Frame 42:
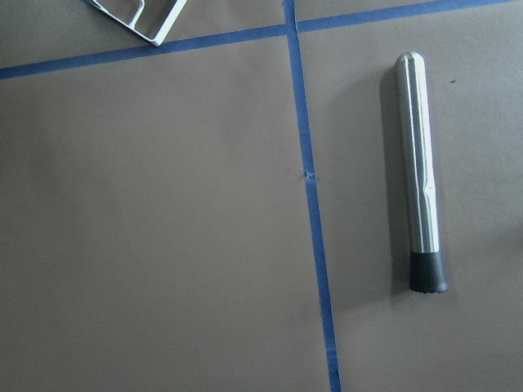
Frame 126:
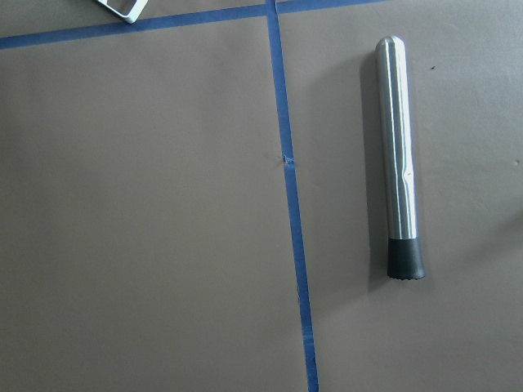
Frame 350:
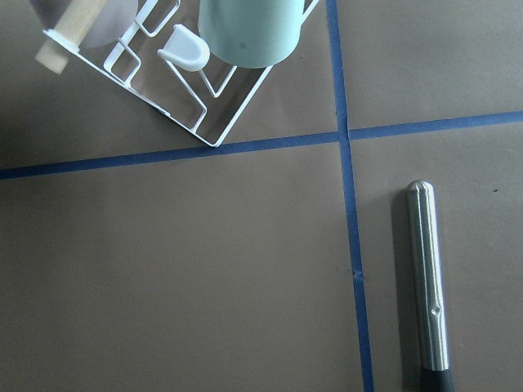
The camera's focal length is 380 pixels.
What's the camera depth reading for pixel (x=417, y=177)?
36.0 cm

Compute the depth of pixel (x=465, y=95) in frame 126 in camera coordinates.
33.9 cm

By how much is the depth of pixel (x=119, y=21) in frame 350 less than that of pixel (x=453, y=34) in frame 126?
5.4 cm

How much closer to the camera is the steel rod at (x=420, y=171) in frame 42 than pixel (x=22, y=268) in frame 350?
5.2 cm

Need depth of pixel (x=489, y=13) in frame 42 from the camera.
33.2 cm

